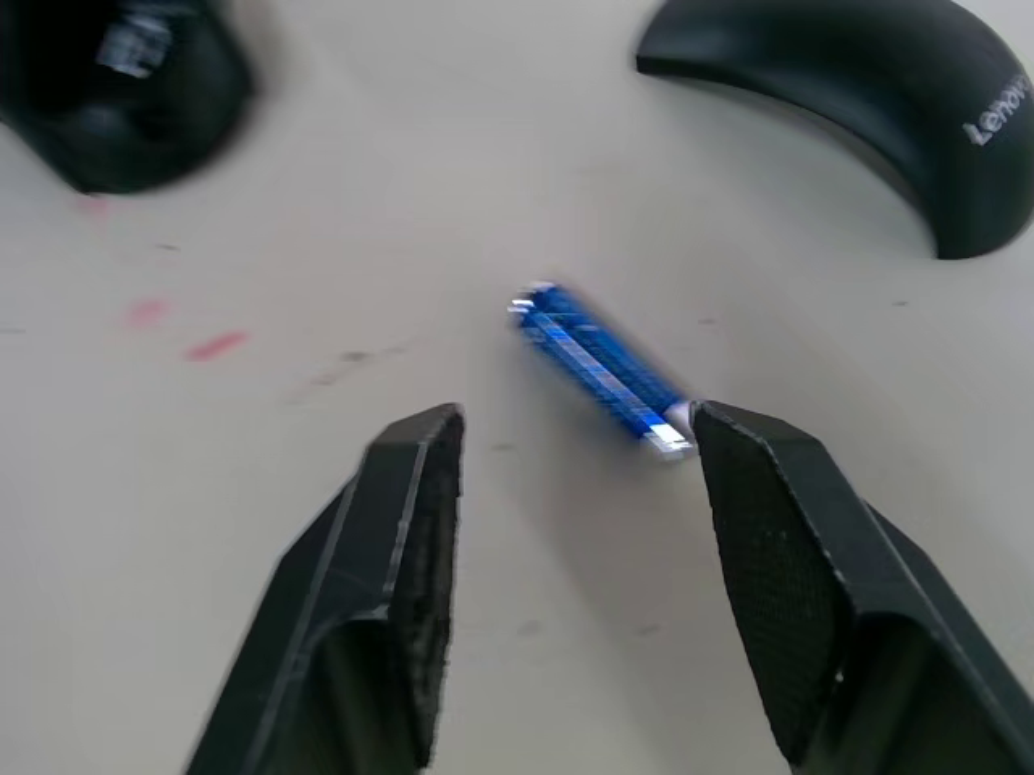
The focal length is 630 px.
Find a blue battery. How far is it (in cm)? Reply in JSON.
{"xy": [540, 326], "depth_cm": 12.9}
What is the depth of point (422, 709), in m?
0.06
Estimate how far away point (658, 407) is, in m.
0.12
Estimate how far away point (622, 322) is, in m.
0.14
